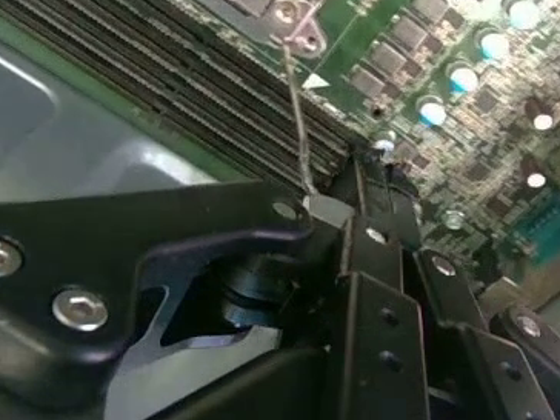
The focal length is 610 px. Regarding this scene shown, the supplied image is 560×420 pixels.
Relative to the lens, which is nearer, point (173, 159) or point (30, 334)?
point (30, 334)

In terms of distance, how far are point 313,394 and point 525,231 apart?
0.557 feet

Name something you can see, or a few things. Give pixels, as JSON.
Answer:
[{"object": "thin wire locking lever", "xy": [302, 139]}]

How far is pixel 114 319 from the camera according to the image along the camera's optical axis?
73mm

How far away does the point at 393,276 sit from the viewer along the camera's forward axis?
10.8 cm

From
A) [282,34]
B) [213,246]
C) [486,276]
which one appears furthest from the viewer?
[486,276]

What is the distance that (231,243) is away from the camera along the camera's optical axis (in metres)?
0.099

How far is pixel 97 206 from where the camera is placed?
0.295 feet

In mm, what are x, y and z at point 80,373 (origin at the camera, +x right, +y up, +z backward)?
(-22, -18, -68)

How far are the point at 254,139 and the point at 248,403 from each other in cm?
15.4

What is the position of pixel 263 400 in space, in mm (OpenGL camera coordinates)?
(-2, -23, -75)

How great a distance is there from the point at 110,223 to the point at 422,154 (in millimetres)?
149

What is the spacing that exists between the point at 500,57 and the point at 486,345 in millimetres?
127

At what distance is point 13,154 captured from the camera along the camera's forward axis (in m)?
0.217

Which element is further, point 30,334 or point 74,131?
point 74,131

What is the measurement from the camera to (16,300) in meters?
0.069

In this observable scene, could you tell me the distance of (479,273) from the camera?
227 mm

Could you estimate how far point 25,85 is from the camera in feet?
0.690
